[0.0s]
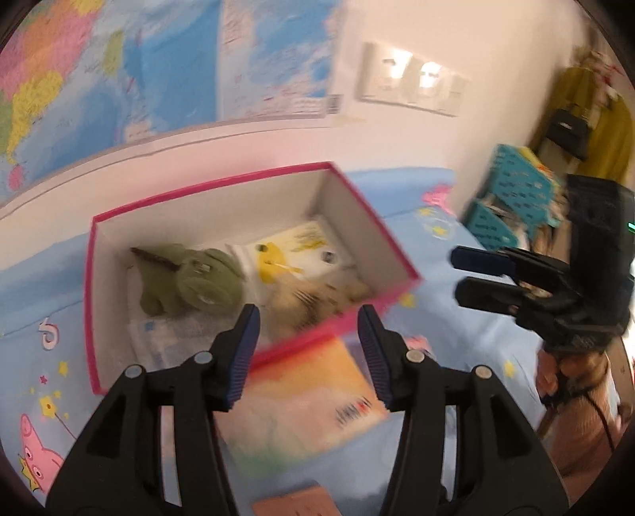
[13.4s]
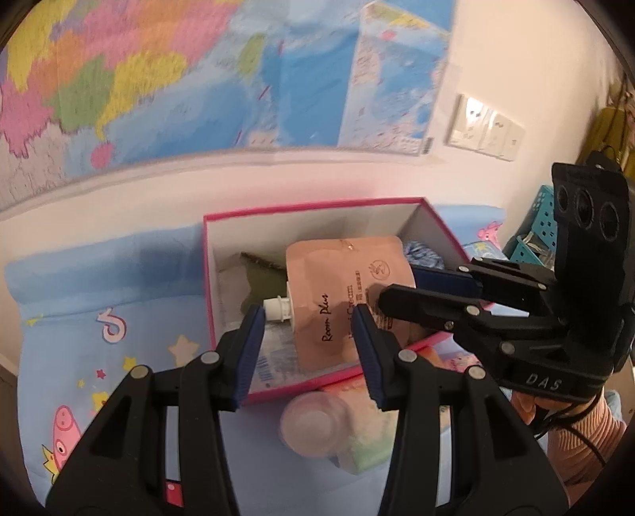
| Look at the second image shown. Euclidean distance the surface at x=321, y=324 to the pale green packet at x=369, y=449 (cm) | 12.7 |
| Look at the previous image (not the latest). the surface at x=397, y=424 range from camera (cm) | 19.1 |
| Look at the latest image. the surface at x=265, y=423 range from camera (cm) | 19.2 |
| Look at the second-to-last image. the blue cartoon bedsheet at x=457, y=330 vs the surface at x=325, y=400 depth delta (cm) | 11.1 |
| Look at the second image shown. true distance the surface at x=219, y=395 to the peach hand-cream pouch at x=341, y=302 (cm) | 7.8 |
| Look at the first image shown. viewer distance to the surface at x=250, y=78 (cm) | 20.5 |
